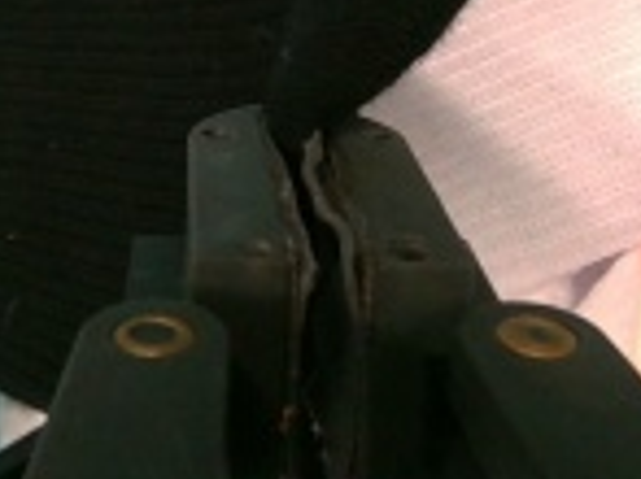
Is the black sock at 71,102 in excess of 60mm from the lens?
Yes.
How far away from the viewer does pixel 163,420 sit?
6.3cm.
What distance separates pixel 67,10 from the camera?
15.6cm.
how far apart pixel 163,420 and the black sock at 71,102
10.2cm.
